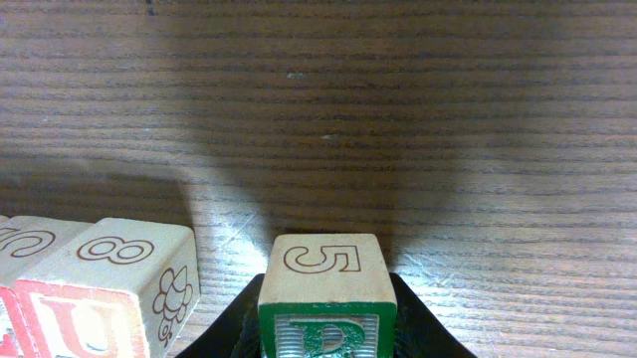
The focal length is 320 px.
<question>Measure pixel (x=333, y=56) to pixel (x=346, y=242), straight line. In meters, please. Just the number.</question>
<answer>0.05</answer>
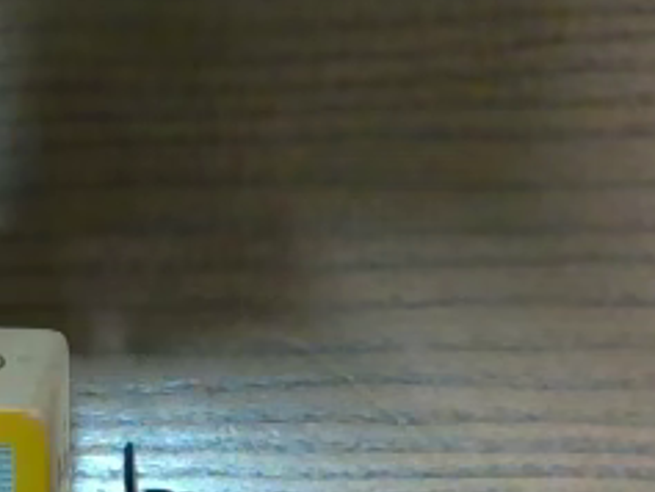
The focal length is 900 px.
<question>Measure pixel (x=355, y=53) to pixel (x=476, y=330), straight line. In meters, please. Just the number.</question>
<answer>0.04</answer>
